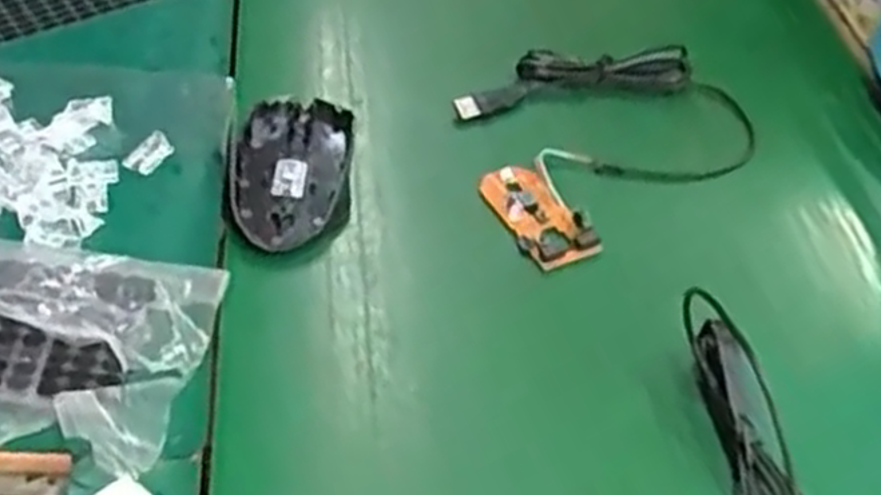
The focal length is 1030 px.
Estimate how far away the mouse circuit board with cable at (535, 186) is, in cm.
58.7
